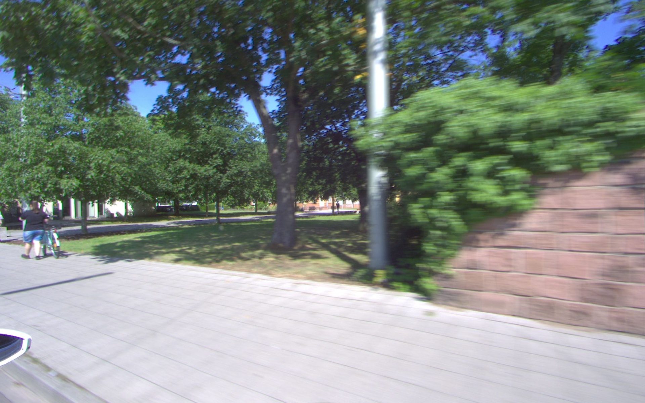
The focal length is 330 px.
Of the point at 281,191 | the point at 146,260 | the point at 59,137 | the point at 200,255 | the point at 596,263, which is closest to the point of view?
the point at 596,263

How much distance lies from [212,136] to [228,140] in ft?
4.48

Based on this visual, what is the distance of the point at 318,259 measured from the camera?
7657 millimetres

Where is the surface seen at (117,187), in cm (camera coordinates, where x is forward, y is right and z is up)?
(1653, -1029, 97)

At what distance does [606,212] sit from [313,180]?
14785 mm

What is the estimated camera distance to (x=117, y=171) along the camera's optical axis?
624 inches

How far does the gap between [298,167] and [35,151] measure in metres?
11.3

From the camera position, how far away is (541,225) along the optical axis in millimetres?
3407

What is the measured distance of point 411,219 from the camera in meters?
3.93

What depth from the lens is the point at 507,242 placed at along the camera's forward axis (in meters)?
3.59

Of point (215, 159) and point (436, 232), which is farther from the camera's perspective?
point (215, 159)

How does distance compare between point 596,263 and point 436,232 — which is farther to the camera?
point 436,232

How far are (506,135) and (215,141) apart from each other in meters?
20.6

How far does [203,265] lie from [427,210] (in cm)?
518

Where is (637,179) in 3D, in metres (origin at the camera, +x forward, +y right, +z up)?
(3.00, 2.85, 0.25)

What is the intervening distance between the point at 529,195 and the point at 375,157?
175 centimetres

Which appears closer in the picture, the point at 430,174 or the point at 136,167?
the point at 430,174

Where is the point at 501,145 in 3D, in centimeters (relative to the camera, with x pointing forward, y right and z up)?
(342, 185, 62)

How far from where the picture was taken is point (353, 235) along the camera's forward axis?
5.65 m

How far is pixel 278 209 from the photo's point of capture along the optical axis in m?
9.61

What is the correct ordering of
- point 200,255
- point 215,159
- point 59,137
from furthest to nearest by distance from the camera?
point 215,159 > point 59,137 > point 200,255

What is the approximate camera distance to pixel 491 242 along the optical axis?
3.65 metres

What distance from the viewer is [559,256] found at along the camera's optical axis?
3.32 meters
